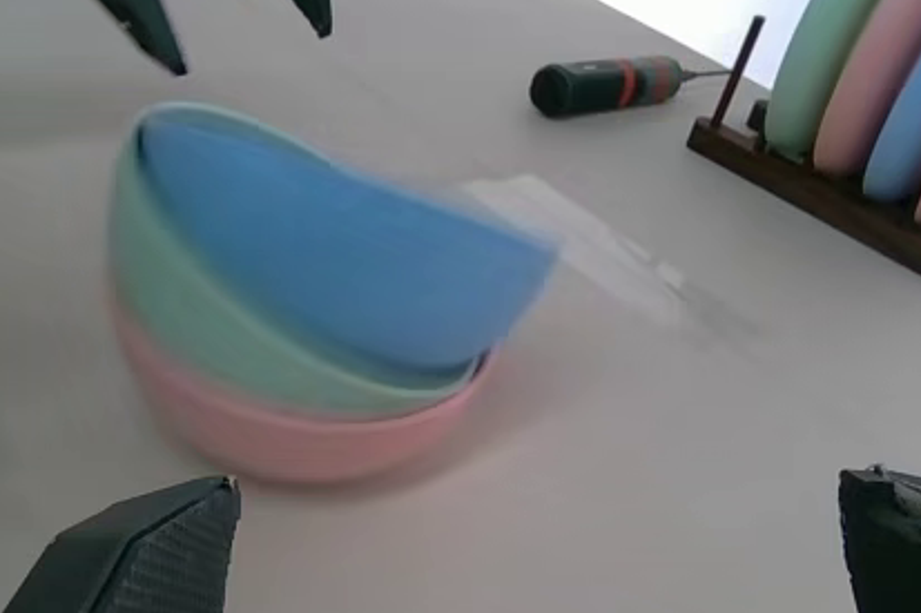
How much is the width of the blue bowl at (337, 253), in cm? 4.9 cm
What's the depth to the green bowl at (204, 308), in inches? 10.0 in
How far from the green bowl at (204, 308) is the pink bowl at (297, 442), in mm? 52 mm
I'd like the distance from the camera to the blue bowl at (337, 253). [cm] 24.8 cm
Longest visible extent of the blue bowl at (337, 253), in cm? 11.9 cm
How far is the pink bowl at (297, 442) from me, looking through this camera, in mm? 279 mm
